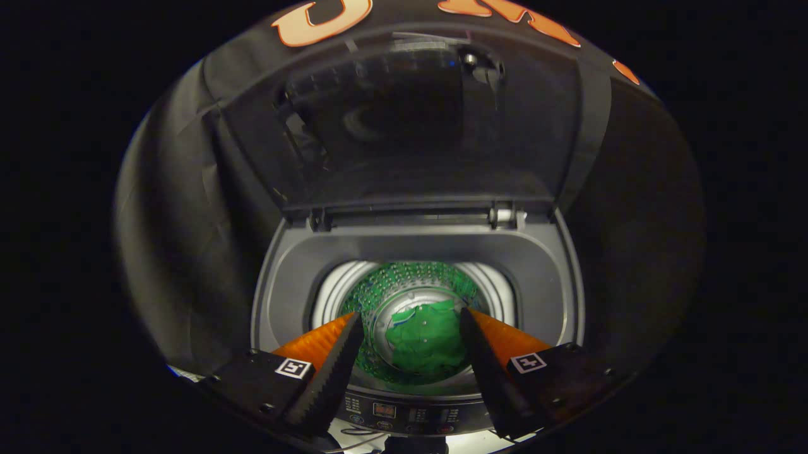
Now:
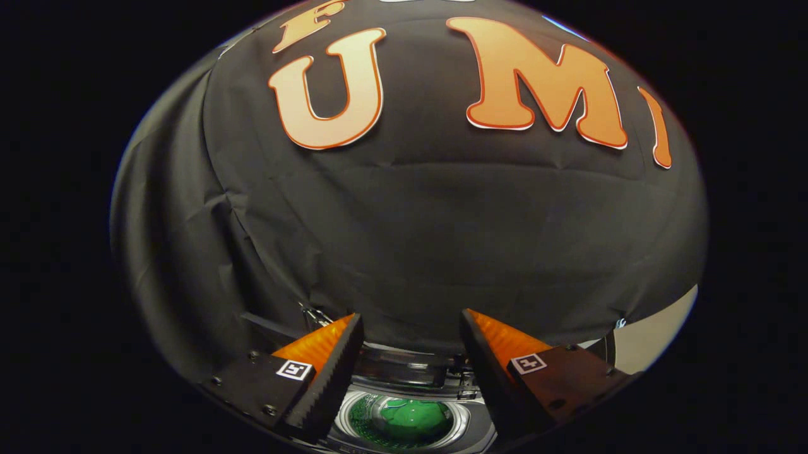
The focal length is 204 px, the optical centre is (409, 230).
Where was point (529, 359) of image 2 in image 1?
on the gripper
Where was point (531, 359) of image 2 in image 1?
on the gripper
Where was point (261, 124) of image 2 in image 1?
out of view
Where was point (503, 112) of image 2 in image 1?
out of view
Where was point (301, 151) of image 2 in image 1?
[294, 48]
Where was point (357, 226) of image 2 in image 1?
hidden
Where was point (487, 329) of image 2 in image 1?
on the gripper
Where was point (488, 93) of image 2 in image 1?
out of view
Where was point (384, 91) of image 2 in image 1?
out of view
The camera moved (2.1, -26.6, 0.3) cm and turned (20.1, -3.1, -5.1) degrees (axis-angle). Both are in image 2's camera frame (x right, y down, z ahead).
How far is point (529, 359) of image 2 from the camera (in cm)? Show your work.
In image 1: it moves with the camera, so can't triangulate
Estimated depth: about 6.1 cm
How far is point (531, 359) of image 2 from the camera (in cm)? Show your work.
In image 1: it moves with the camera, so can't triangulate
Estimated depth: about 6.0 cm
